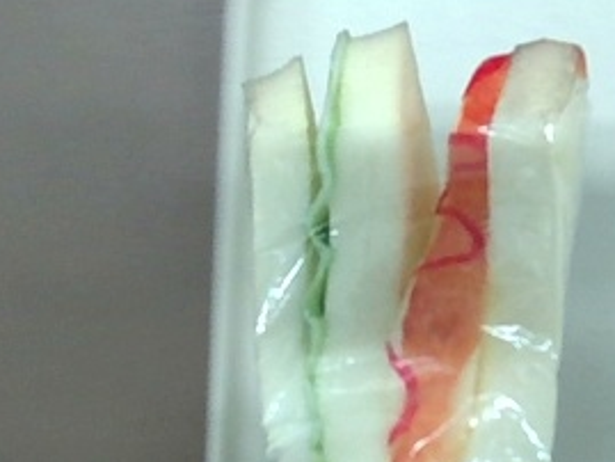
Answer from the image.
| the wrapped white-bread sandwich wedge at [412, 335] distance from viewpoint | 13 centimeters |
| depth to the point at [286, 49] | 25 centimeters |
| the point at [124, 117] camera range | 26 centimeters |
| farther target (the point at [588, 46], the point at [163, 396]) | the point at [163, 396] |
